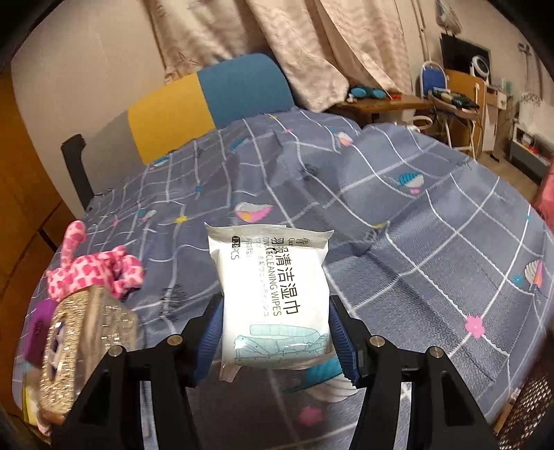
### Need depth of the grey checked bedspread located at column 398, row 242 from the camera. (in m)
around 0.246 m

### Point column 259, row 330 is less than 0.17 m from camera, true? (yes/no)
yes

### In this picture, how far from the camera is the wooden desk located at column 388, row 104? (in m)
around 0.686 m

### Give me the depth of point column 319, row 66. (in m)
around 0.731 m

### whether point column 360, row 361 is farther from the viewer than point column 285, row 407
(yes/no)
no

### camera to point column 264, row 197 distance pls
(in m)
around 0.389 m

